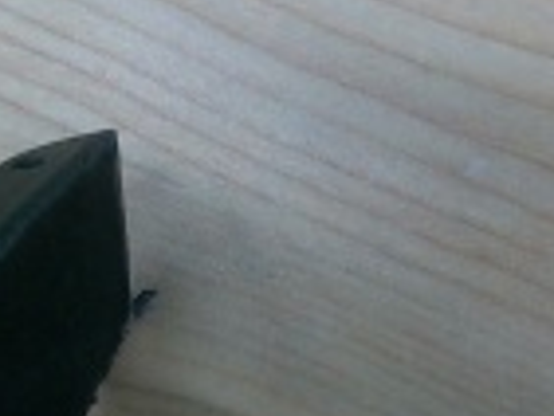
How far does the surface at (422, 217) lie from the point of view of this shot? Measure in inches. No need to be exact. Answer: 4
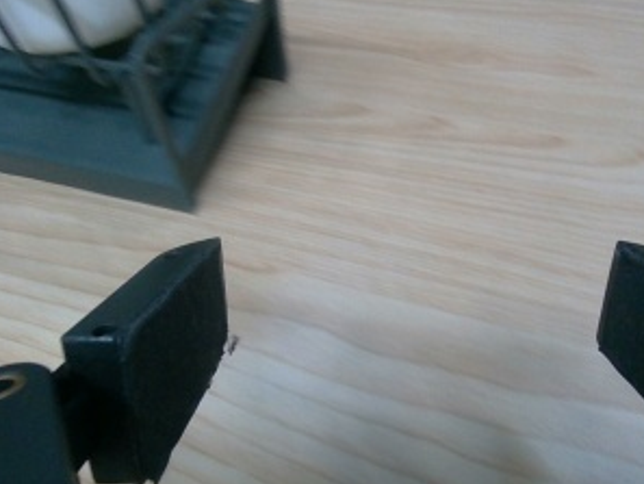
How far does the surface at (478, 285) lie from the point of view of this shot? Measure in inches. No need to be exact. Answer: 6
